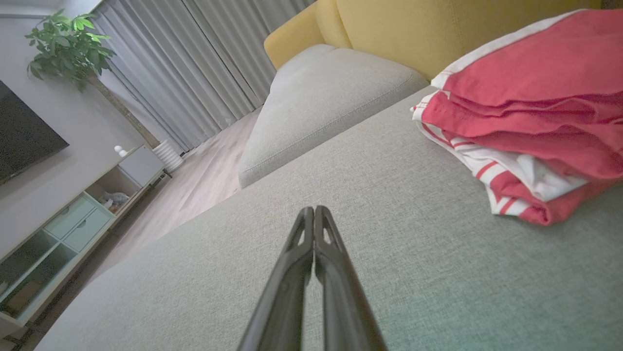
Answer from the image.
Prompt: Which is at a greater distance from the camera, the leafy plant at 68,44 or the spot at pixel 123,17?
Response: the spot at pixel 123,17

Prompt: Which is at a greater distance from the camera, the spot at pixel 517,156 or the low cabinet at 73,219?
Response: the low cabinet at 73,219

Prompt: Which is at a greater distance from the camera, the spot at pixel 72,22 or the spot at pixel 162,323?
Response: the spot at pixel 72,22

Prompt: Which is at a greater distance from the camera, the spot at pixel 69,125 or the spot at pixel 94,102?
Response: the spot at pixel 94,102

